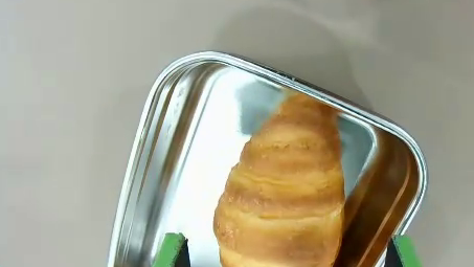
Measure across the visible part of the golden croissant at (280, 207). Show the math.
Physical size ≈ 6.5 cm
Opposite edges: (225, 184), (342, 233)
Size in the image = sqrt((342 - 225)^2 + (233 - 184)^2) = 127 px
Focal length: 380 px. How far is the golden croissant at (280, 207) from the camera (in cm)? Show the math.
Distance = focal length * physical size / size in the image = 380 * 6.5 / 127 = 19.4 cm
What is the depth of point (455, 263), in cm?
23.4
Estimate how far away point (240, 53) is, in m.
0.200
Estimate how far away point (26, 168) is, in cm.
22.8
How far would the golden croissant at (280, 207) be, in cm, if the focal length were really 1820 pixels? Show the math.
Distance = focal length * physical size / size in the image = 1820 * 6.5 / 127 = 93.1 cm
